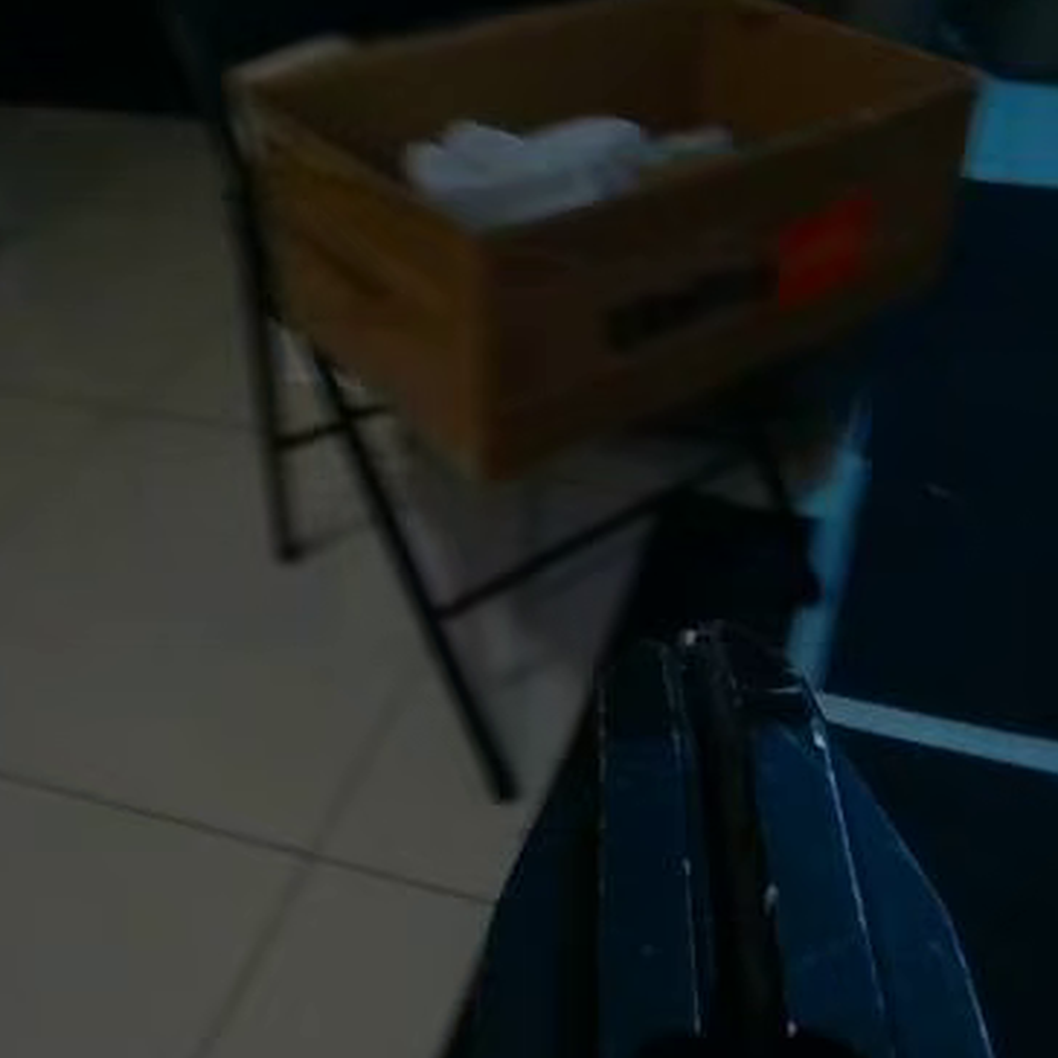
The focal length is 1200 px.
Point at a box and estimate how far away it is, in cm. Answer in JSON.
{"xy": [608, 210], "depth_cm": 67.7}
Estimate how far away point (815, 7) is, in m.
1.080
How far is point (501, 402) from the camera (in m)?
0.706
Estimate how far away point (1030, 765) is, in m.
1.023
